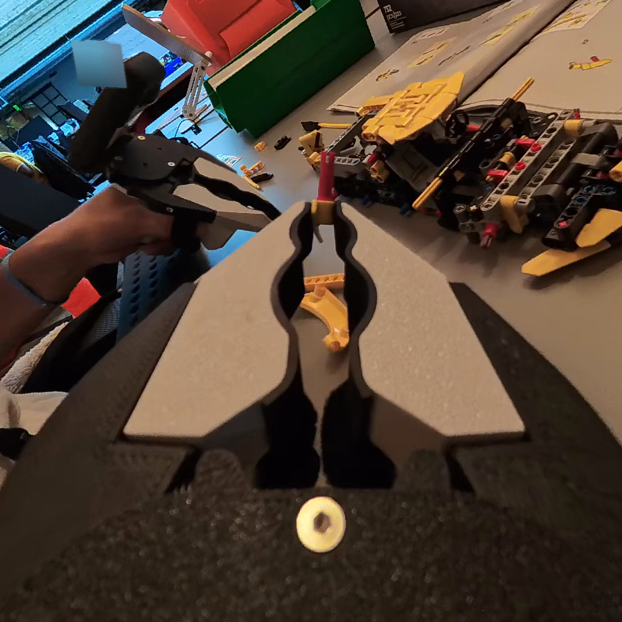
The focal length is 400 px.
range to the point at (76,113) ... 4.29 meters.
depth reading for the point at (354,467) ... 0.20 meters.
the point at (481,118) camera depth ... 0.31 meters.
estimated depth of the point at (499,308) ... 0.20 meters.
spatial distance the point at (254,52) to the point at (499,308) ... 0.77 meters.
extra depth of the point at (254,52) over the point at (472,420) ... 0.66 meters.
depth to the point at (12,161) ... 3.32 meters.
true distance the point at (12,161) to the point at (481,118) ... 4.15 meters.
